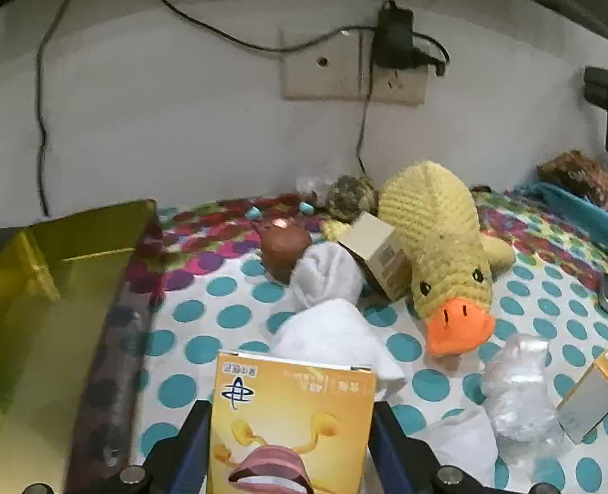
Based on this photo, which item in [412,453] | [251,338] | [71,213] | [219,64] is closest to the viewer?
[412,453]

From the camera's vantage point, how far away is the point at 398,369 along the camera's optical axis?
0.158 meters

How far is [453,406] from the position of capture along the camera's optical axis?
0.170 meters

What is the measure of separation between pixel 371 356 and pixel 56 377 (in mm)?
199

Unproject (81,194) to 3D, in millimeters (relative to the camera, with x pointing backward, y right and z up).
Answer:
(-358, -268, 77)

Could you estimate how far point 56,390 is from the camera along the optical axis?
0.539 ft

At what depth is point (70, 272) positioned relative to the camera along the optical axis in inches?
10.77

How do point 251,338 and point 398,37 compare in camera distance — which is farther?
point 398,37

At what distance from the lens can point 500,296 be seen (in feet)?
0.845

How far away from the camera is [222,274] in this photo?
274 millimetres

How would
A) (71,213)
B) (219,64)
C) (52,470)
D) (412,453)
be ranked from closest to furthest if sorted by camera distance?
(412,453), (52,470), (219,64), (71,213)

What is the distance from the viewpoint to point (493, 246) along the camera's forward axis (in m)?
0.270

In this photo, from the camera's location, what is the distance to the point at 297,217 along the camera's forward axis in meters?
0.362

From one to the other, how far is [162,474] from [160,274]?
0.715 feet

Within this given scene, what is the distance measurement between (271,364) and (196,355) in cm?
12.2

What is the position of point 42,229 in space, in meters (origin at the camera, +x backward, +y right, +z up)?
(-0.262, -0.247, 0.030)

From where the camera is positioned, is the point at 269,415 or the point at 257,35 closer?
the point at 269,415

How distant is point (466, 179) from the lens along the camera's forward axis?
1.504 ft

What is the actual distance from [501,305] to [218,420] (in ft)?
0.797

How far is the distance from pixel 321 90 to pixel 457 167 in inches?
8.66

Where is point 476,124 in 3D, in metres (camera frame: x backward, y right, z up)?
(-0.414, 0.235, 0.178)

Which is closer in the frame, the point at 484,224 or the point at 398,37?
the point at 398,37

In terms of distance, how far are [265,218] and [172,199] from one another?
123mm
